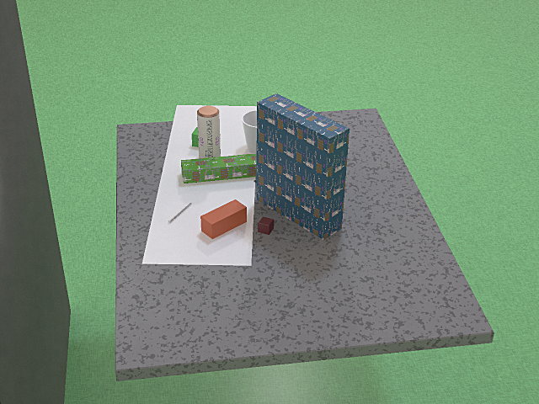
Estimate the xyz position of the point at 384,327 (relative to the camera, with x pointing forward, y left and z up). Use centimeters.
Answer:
(153.0, -21.6, -23.6)

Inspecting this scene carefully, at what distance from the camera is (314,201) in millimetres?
1713

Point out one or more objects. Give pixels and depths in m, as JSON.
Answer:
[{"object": "box", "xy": [219, 168], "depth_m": 1.908}]

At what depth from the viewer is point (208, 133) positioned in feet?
6.35

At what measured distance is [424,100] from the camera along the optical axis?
11.891ft

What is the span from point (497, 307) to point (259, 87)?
1634 mm

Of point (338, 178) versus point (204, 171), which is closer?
point (338, 178)

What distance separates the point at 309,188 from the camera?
67.18 inches

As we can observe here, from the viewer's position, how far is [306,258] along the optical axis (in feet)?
5.56

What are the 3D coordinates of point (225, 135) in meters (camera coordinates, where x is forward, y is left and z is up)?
(2.095, 0.114, 0.170)

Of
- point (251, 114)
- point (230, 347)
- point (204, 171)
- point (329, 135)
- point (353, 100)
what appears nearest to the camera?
point (230, 347)

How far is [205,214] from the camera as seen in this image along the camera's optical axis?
1.75 m

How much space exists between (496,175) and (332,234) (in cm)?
157.2

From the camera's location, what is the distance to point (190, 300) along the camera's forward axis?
1.59 meters

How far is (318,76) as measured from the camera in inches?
149.95

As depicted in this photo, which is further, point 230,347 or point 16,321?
point 16,321

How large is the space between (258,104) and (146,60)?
2333mm

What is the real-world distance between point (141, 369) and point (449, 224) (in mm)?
1687
